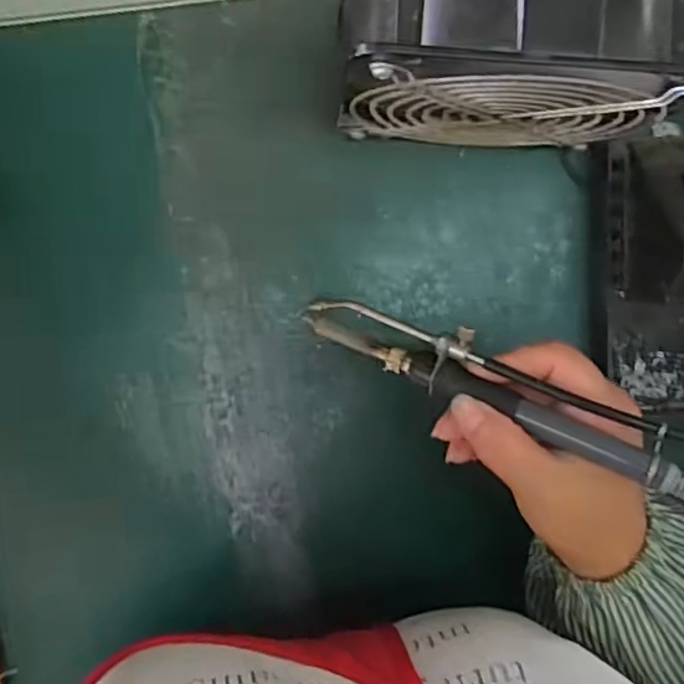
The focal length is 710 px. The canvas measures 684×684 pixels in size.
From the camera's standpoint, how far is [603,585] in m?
0.322

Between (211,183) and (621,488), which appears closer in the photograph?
(621,488)

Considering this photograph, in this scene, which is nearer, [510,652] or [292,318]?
[510,652]

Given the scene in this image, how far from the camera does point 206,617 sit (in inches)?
16.67

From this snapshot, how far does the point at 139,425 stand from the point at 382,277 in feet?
0.516

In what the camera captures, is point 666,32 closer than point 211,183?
Yes

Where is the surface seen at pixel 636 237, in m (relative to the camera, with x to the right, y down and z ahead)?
(0.161, -0.057, 0.380)

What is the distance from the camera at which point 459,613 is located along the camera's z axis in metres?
0.347

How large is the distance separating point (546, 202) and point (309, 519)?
0.228 metres

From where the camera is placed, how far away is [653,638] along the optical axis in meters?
0.320

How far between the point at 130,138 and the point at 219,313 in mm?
104

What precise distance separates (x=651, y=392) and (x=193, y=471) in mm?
268

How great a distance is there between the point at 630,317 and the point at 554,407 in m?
0.129

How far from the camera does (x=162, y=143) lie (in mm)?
382

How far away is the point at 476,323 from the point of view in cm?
40.0

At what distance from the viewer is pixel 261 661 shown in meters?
0.300

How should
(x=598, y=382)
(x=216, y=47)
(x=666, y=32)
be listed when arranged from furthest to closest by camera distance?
(x=216, y=47) > (x=598, y=382) > (x=666, y=32)

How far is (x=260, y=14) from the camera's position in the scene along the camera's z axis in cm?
37.2

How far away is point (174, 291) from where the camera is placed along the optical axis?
1.285 feet

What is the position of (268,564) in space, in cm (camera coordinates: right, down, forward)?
(-4.1, 12.6, 40.9)

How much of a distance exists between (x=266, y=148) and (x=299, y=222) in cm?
4.4

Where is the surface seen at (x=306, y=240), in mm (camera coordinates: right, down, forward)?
(-20, -57, 397)

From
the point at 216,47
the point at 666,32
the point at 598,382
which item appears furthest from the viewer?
the point at 216,47
